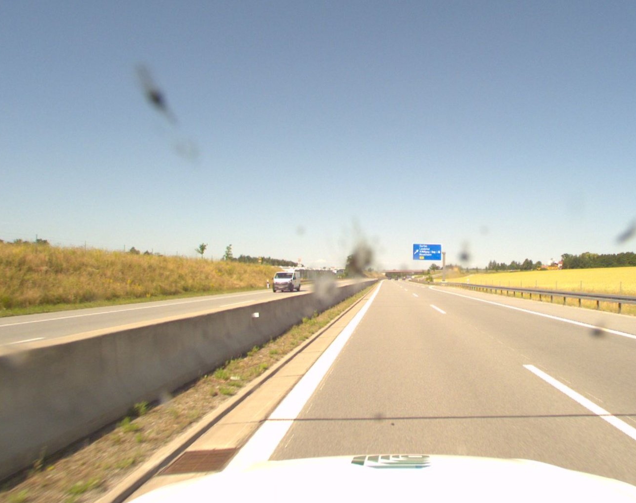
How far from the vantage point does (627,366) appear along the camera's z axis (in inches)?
279

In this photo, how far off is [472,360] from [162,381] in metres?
5.05

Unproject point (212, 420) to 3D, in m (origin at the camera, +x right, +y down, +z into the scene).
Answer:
(-1.11, 1.84, 5.38)

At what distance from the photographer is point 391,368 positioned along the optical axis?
25.5ft

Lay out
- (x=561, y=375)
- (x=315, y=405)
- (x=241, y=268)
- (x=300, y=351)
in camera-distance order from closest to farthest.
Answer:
(x=315, y=405), (x=561, y=375), (x=300, y=351), (x=241, y=268)

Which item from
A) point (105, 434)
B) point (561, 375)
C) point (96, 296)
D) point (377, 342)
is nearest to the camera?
point (105, 434)

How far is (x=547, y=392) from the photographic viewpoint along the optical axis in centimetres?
568

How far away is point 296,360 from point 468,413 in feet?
15.0

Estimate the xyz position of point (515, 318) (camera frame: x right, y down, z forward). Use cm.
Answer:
(710, 235, 1616)

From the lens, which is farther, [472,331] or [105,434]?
[472,331]

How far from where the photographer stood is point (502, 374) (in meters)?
6.96

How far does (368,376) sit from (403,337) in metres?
4.76

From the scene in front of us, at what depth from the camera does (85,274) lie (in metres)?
35.0

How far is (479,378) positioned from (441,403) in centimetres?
155

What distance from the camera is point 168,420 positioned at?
5154mm

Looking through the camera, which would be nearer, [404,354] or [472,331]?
[404,354]

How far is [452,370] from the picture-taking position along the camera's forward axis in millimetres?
7423

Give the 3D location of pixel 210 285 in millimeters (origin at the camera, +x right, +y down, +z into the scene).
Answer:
(-11045, 3607, 53008)

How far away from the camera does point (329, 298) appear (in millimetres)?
23594

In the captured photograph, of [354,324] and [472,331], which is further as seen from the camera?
[354,324]

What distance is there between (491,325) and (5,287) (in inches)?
973

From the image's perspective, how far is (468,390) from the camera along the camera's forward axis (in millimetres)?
6044

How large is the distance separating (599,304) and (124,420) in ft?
76.4
